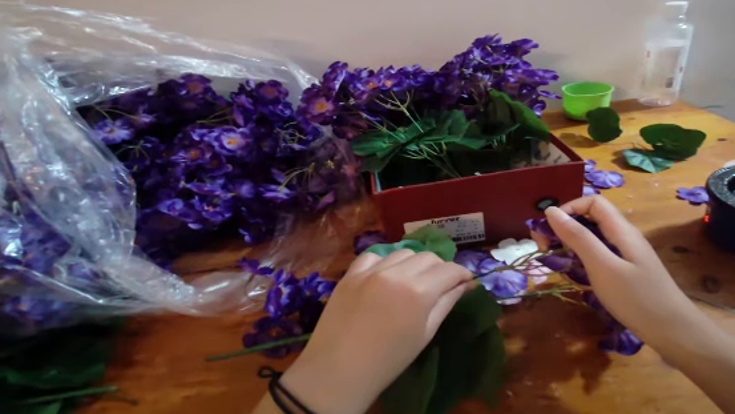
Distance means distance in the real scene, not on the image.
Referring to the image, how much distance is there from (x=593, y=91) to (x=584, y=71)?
3.71 inches

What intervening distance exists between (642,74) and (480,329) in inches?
25.75

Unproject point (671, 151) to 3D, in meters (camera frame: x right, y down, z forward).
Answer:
(0.419, -0.097, 0.529)

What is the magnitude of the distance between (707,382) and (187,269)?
0.490m

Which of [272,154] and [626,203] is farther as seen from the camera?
[272,154]

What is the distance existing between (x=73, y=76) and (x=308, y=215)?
0.353m

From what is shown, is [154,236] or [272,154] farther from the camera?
[272,154]

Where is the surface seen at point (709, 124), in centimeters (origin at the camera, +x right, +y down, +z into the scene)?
(54.1, -16.7, 59.1)

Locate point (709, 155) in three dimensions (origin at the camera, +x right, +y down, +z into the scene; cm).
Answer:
(46.6, -8.9, 52.0)

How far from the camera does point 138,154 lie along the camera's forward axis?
1.901 feet

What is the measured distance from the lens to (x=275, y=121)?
2.062ft

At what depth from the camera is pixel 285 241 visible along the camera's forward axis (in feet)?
1.678

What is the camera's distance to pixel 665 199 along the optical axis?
0.464 meters

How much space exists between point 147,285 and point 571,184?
400 millimetres

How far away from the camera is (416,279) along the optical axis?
26.4 centimetres

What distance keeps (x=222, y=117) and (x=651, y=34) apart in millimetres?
707

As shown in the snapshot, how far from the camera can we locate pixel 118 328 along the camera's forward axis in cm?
44.5

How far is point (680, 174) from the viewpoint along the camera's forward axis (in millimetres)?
494

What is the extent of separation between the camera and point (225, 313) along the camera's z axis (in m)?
0.444

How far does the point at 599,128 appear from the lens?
1.951ft
